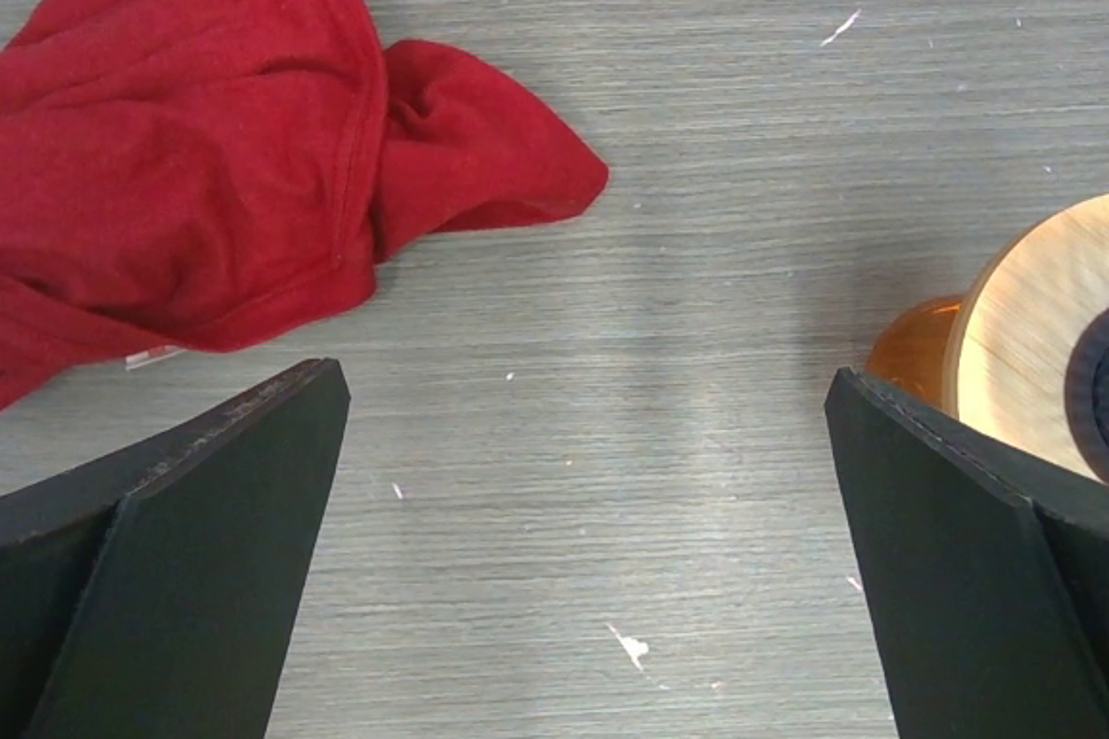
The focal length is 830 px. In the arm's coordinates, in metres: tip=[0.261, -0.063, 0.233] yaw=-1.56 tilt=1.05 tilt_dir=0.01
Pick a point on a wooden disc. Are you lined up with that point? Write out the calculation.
Wooden disc: pixel (1071, 271)
Going straight down, the gripper lands at: (586, 415)
Error right in the image: about 0.134 m
Error up in the image: about 0.036 m
Image right, in the arm's axes = (cos(yaw), sin(yaw)) = (cos(-1.56), sin(-1.56)) = (0.011, -1.000)
Image up, in the arm's axes = (-sin(yaw), cos(yaw)) = (1.000, 0.011)
Move = error right * image right + error up * image up = 0.134 * (0.011, -1.000) + 0.036 * (1.000, 0.011) = (0.037, -0.134) m
Target = tip + move = (0.261, -0.063) + (0.037, -0.134) = (0.298, -0.197) m
Distance to move = sqrt(0.037^2 + (-0.134)^2) = 0.139 m
Lined up (within 0.02 m)? 0.139 >= 0.02, so no
